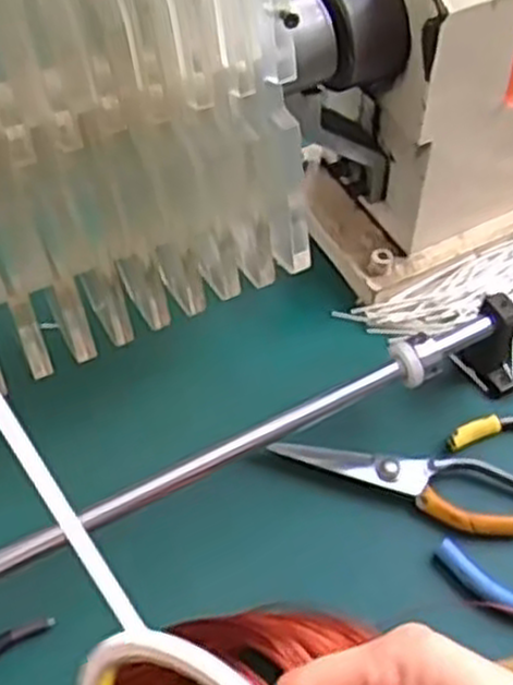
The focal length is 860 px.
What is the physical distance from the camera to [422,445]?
1.492 ft

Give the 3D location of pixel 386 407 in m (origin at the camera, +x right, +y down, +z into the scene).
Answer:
(0.070, 0.035, 0.462)

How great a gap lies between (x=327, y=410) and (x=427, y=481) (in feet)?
0.206

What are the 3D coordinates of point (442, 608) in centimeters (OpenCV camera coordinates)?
(9.0, 12.8, 42.4)

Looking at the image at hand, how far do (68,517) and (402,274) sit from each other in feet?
0.995

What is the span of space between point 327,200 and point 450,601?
0.247 metres

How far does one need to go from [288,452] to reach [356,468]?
0.036m

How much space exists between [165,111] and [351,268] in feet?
0.659

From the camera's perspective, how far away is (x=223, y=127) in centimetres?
36.8

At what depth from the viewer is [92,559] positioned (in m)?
0.262

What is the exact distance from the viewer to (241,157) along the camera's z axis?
37.1 cm

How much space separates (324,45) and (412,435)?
0.206 m

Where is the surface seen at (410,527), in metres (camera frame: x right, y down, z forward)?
(0.076, 0.090, 0.426)

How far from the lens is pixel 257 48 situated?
34.6 cm

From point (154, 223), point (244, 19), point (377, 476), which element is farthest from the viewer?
point (377, 476)

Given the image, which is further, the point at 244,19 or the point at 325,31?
the point at 325,31

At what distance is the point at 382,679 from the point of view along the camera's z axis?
250 mm

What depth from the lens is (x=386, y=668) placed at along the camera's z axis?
251 mm

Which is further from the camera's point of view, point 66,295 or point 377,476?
point 377,476

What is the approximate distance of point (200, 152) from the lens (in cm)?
37.0

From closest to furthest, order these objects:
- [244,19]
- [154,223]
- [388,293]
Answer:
[244,19] < [154,223] < [388,293]

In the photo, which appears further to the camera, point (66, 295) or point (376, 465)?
point (376, 465)

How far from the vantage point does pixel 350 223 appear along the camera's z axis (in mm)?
529
